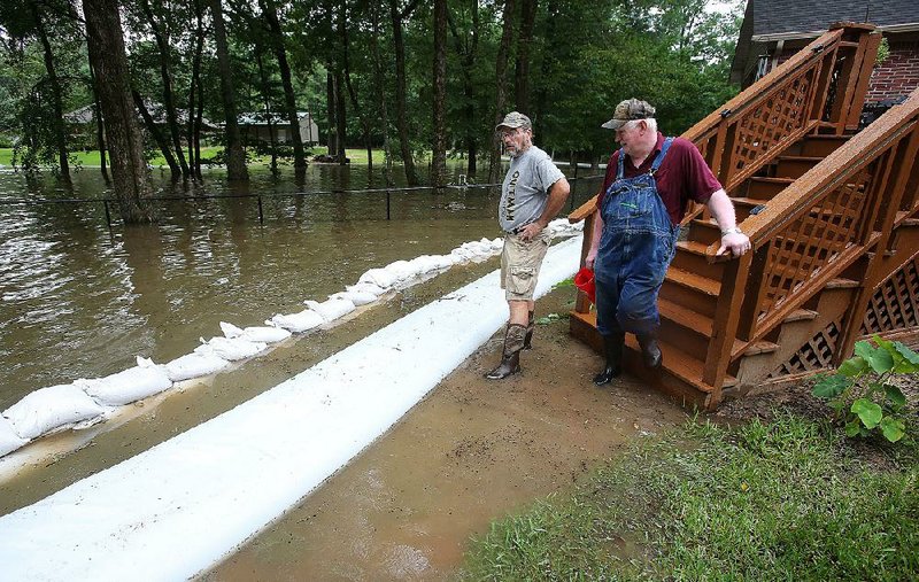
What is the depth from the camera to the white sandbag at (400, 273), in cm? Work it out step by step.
Edge pixels: (385, 269), (415, 269)
True span parallel to the image plane ≈ 36.5 cm
Span in pixels = 415 − 385 = 30 px
Focal length ≈ 490 px
Distance = focal length × true span / span in pixels = 490 × 36.5 / 30 = 596.2 cm
